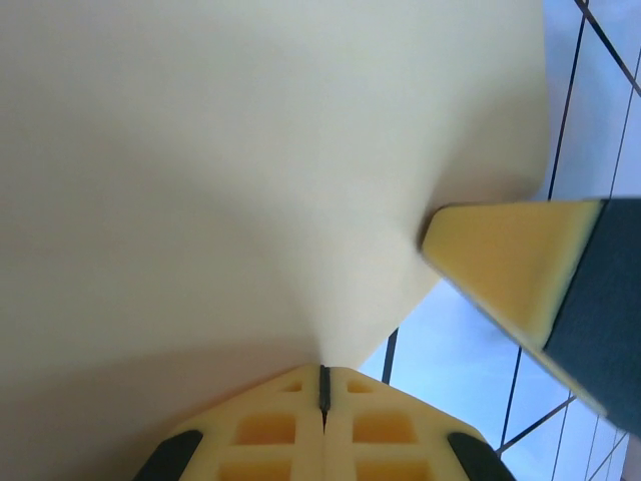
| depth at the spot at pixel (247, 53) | 0.070m |
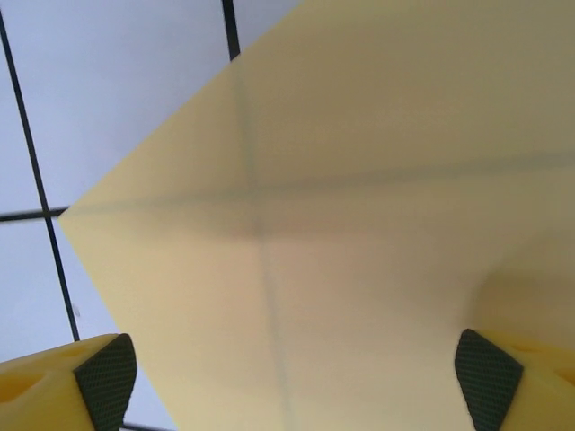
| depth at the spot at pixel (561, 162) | 0.086m |
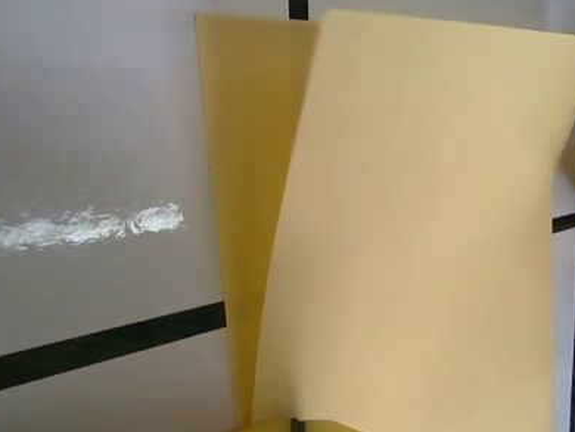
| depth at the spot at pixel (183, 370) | 0.076m |
